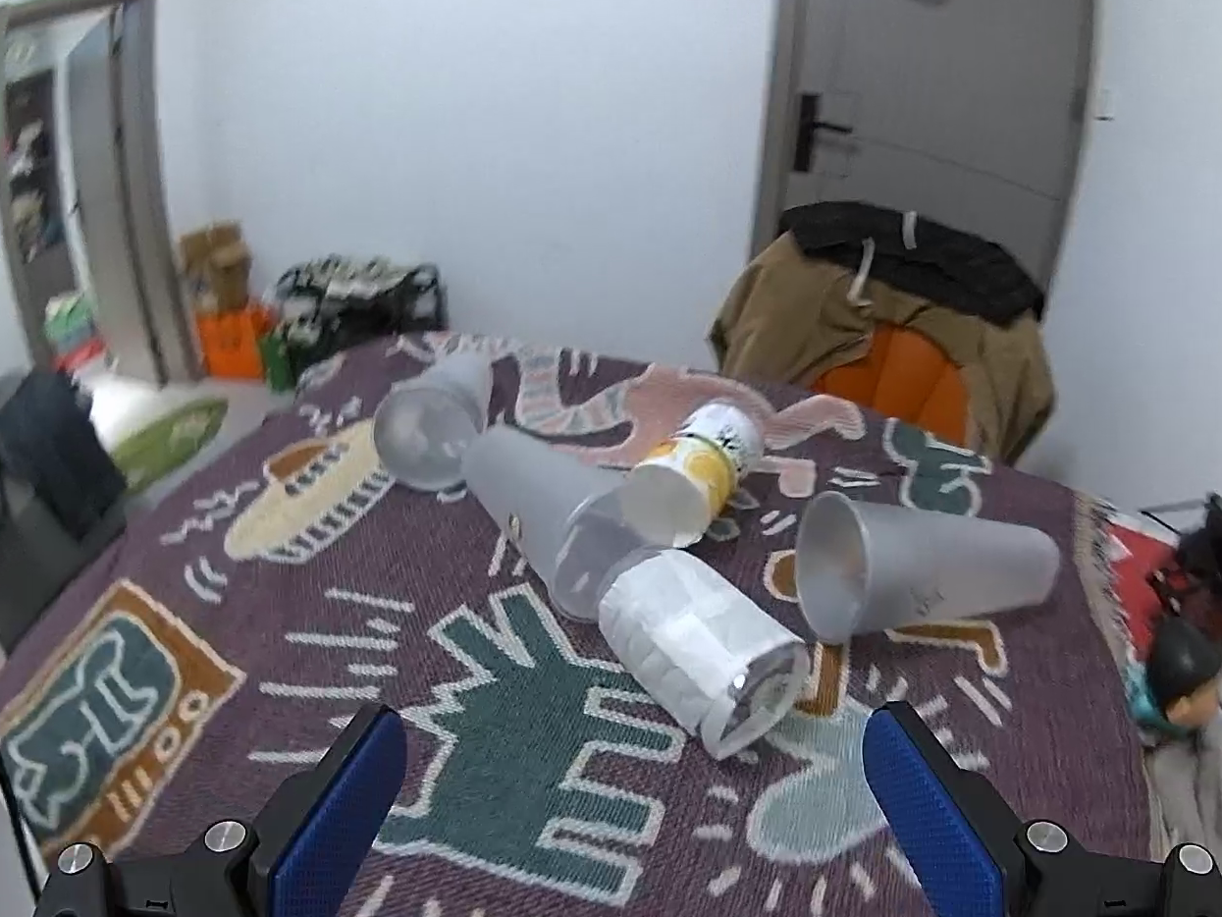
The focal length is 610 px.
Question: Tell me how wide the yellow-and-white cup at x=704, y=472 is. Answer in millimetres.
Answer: 62 mm

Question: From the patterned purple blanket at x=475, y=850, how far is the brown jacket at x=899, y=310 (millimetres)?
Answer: 1023 mm

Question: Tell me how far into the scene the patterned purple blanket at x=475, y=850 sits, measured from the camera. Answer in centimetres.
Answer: 24.2 cm

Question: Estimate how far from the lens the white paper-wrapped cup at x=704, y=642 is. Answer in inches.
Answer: 10.5 in

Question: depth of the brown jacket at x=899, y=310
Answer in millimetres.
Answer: 925 mm

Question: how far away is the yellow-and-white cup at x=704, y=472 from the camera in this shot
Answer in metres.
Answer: 0.380 m

